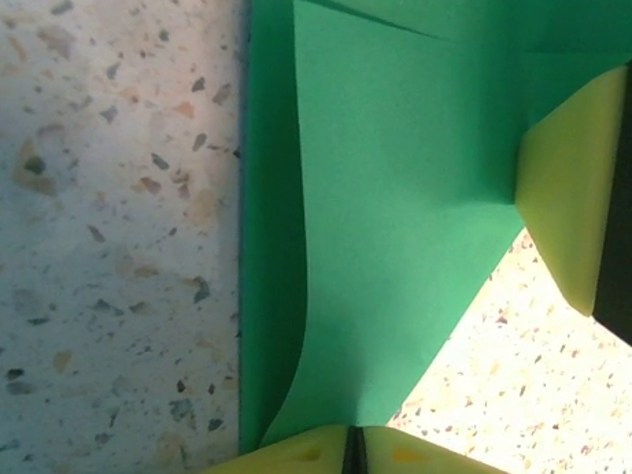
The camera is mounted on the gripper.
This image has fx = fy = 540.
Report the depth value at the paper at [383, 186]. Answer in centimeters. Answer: Somewhere near 8.8 cm.
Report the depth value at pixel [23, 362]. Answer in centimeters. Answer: Somewhere near 6.5 cm.
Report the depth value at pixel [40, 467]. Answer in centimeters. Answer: Somewhere near 6.8 cm.
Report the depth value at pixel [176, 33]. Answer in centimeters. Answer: Somewhere near 6.8 cm.
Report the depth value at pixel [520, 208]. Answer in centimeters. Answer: Somewhere near 10.2 cm.
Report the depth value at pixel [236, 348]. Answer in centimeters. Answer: Somewhere near 8.0 cm.
